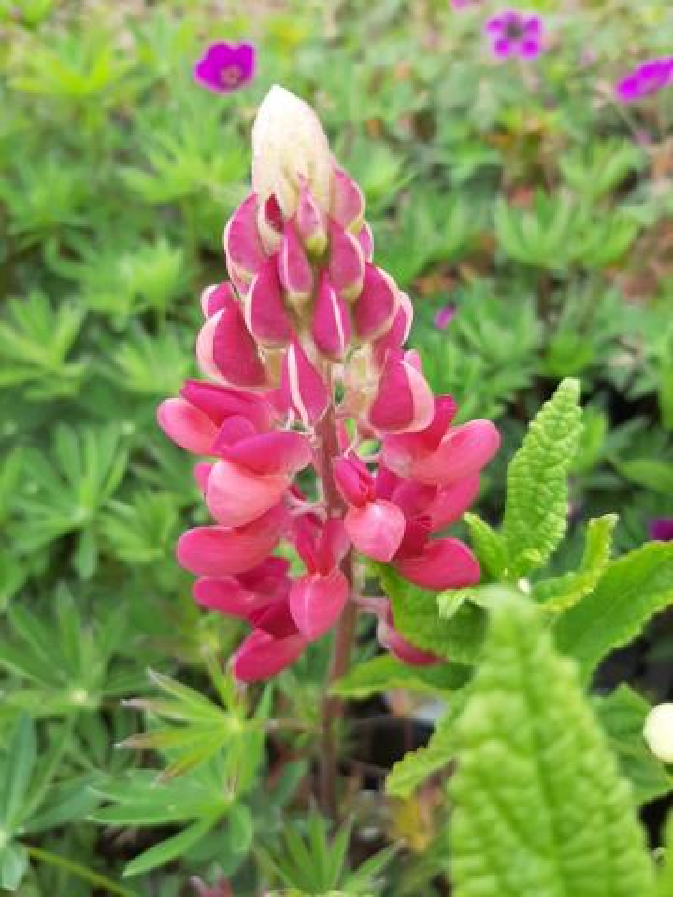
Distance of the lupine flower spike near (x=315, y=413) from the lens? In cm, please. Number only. 26.4
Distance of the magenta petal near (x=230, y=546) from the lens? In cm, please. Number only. 27.6
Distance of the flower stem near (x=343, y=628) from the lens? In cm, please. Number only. 30.9
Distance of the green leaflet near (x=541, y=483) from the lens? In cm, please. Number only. 26.4
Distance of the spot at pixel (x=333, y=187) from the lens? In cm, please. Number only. 25.5
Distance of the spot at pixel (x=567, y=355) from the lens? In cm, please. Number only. 41.9
